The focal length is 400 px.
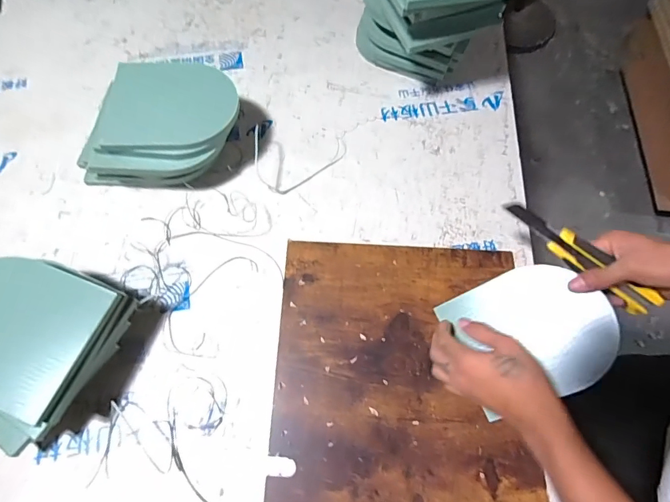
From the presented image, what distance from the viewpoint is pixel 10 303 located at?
41.0 cm

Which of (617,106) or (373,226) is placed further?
(617,106)

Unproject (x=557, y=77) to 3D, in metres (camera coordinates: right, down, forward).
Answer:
(1.040, -0.811, 1.895)

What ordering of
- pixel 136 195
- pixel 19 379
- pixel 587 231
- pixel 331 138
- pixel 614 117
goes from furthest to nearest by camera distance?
pixel 614 117, pixel 587 231, pixel 331 138, pixel 136 195, pixel 19 379

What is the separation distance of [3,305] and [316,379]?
35.4 centimetres

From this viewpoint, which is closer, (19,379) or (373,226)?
(19,379)

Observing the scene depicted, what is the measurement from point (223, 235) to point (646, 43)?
223.8 cm

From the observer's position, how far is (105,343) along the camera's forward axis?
1.453 feet

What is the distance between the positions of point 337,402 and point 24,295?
1.218 feet

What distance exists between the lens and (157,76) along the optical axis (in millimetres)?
560

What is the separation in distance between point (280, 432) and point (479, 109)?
1.945 feet

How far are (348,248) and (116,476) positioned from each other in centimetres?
39.2

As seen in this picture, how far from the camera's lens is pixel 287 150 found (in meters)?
0.631

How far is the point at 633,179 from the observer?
5.360 ft

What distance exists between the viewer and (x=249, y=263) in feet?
1.825

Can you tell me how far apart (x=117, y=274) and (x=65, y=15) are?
545 mm

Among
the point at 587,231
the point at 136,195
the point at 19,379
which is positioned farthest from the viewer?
the point at 587,231

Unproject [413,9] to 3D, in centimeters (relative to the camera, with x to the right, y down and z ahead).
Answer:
(9.6, -29.7, 49.2)

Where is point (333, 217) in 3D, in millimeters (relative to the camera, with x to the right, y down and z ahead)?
(-3, -49, 591)

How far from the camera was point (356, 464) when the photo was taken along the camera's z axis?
1.518ft

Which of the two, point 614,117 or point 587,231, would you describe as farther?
point 614,117

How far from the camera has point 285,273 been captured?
0.550 metres

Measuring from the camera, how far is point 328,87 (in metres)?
0.688
